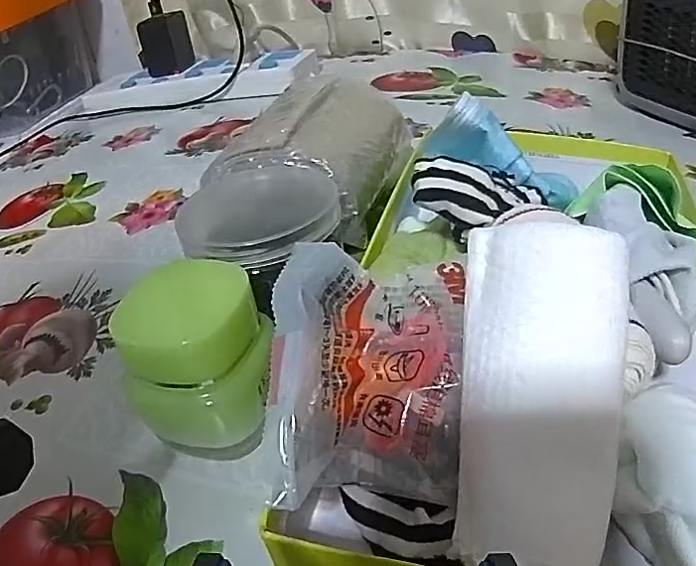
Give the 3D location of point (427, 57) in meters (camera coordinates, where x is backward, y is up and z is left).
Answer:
(-0.623, 0.246, -0.083)

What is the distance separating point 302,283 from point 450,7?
0.52 metres

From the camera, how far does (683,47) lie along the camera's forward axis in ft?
1.33

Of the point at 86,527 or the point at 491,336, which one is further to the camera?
the point at 86,527

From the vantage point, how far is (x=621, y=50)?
1.489ft

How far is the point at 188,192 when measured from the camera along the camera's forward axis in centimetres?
41.0

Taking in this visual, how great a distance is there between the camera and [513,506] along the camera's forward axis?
5.85 inches

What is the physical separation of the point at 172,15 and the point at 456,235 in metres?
0.48

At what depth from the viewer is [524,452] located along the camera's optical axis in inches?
6.02

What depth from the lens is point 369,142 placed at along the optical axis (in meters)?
0.32

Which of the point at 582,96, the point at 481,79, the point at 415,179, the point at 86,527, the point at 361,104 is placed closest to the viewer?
the point at 86,527

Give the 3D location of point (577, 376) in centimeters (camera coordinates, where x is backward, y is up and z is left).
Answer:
(-15.4, -2.3, -6.1)

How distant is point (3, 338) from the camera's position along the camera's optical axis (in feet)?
1.01

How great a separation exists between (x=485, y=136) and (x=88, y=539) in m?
0.23

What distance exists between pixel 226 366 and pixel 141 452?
0.07m

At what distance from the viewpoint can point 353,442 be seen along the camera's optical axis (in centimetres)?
17.0

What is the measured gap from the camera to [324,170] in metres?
0.28

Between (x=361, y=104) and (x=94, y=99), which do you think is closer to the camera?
(x=361, y=104)

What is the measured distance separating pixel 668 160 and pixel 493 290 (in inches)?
8.91

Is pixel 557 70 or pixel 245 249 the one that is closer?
pixel 245 249

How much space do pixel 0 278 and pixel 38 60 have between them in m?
0.45

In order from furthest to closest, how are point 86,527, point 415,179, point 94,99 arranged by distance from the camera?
1. point 94,99
2. point 415,179
3. point 86,527

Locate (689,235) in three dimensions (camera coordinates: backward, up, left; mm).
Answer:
(-227, 26, -141)
